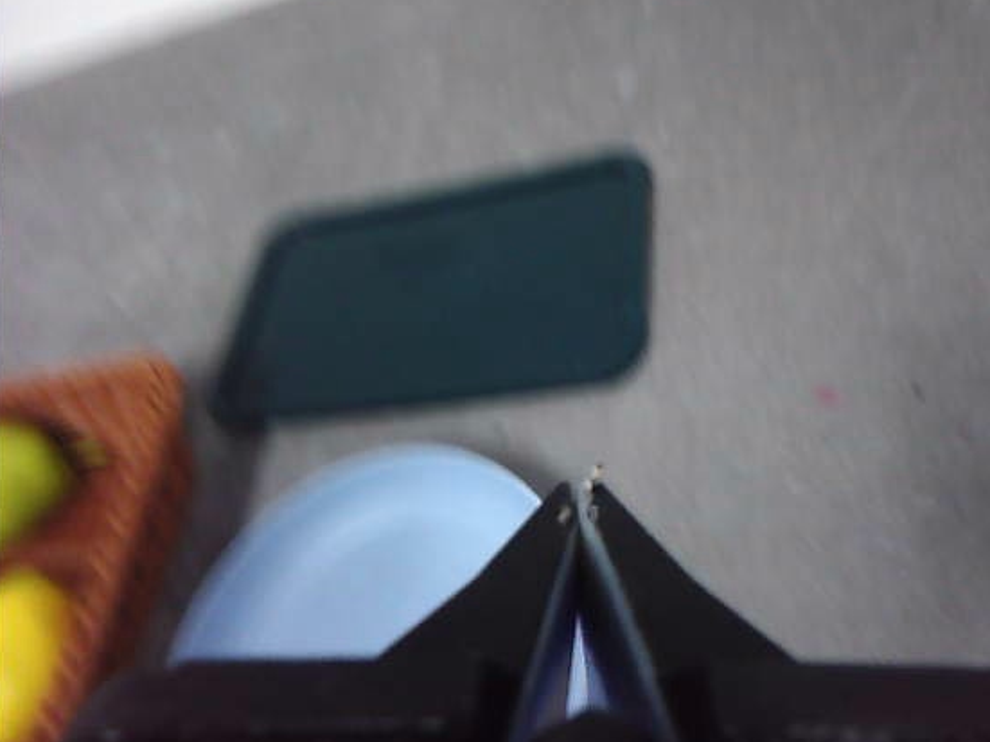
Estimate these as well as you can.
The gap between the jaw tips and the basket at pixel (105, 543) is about 13.2 in.
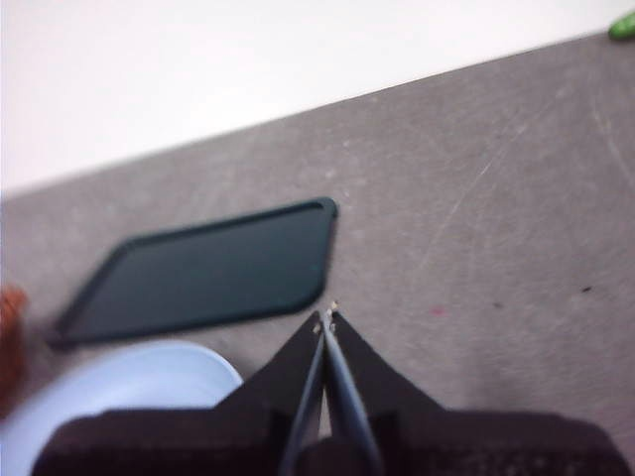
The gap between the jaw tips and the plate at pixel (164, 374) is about 9.6 in.
